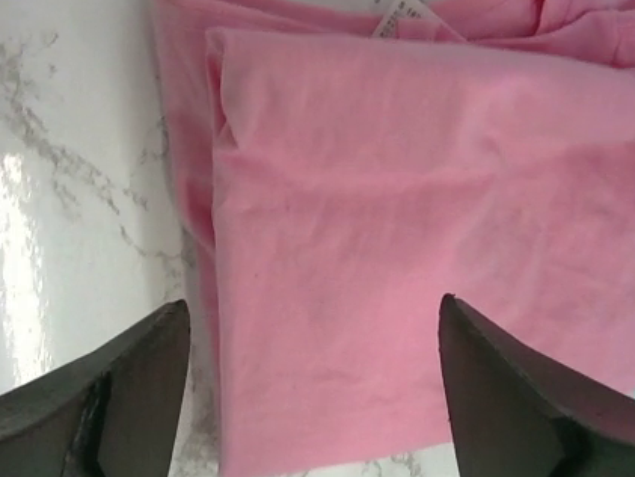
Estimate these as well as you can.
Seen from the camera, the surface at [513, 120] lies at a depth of 23.3 centimetres.
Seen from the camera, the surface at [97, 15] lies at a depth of 23.3 centimetres.
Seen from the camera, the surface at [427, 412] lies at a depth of 29.2 centimetres.
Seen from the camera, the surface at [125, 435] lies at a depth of 9.8 centimetres.
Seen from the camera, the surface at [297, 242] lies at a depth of 23.6 centimetres.
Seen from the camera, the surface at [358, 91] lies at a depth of 20.8 centimetres.
